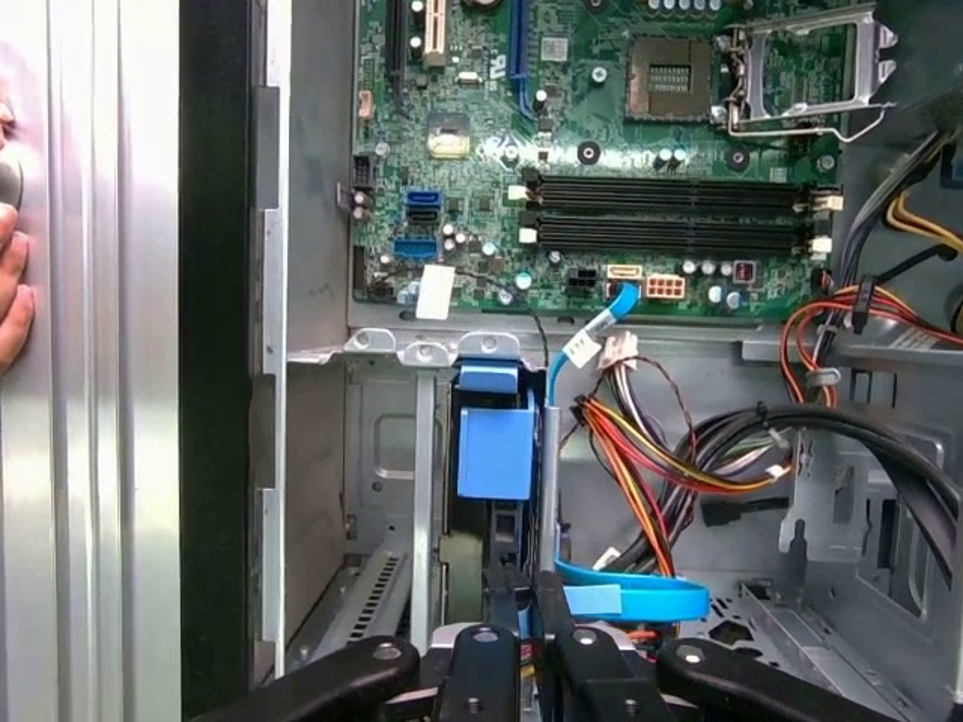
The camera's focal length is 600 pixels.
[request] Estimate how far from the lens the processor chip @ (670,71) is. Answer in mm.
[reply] ~296 millimeters
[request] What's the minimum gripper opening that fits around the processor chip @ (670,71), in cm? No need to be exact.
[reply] ~4 centimeters
